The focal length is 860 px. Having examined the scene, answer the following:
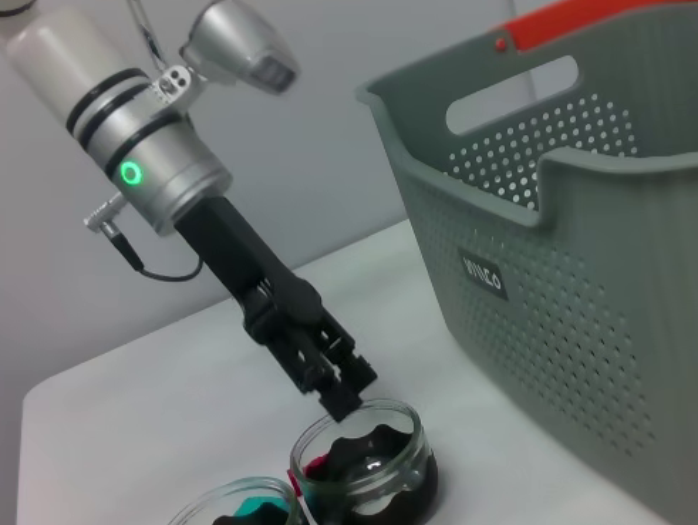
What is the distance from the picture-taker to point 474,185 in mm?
653

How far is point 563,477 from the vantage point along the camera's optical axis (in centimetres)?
47.1

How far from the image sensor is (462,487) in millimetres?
494

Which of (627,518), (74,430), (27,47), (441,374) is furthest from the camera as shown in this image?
(74,430)

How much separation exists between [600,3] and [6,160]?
0.537 m

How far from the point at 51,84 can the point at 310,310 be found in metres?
0.197

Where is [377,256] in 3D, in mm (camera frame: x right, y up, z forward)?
(28, 6, 851)

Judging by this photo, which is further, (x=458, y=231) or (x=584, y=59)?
(x=584, y=59)

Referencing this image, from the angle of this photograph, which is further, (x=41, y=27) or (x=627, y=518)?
(x=41, y=27)

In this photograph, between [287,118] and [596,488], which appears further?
[287,118]

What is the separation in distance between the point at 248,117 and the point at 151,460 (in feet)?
1.184

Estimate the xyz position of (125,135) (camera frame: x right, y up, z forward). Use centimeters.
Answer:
(-12.8, 7.3, 49.9)

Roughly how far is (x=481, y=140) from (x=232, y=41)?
8.59 inches

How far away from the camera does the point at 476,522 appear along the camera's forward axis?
18.25 inches

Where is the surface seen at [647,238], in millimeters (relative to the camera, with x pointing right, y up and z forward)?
(113, 9, 323)

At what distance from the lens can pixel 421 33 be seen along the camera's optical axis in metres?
0.881

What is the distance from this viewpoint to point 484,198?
1.399ft

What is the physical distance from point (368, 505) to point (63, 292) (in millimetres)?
513

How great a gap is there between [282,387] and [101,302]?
0.284 metres

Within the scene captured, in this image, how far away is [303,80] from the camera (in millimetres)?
859

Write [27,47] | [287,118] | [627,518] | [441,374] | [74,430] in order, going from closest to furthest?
[627,518]
[27,47]
[441,374]
[74,430]
[287,118]

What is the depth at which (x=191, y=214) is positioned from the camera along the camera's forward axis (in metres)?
0.503

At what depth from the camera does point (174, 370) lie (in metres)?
0.770
